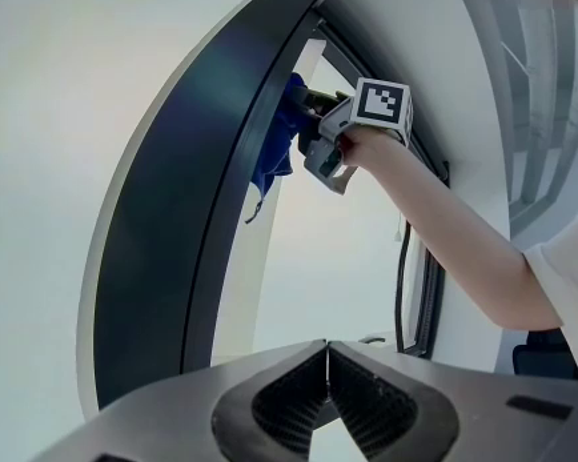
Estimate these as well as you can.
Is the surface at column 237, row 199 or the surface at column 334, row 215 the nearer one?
The surface at column 237, row 199
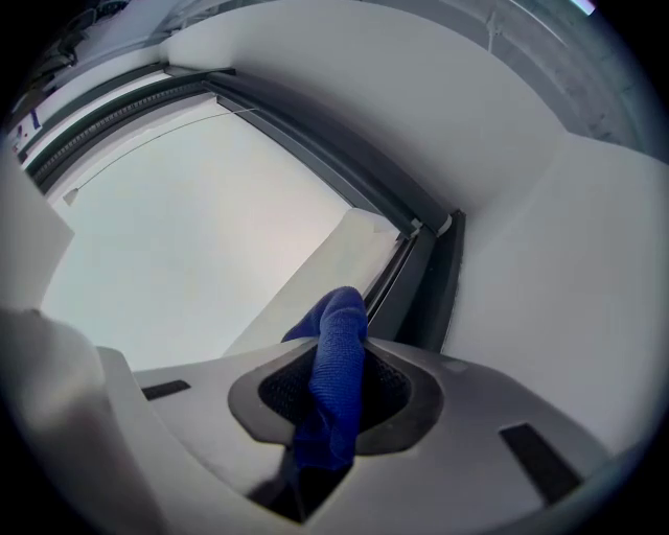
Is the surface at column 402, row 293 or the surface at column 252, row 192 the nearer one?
The surface at column 402, row 293
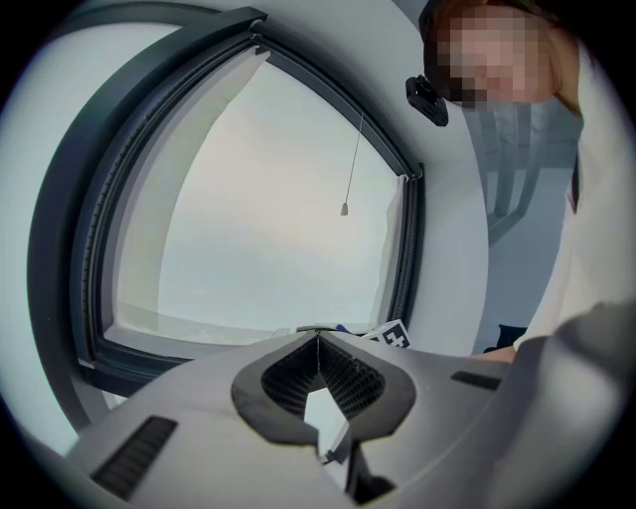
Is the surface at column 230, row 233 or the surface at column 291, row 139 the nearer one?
The surface at column 230, row 233
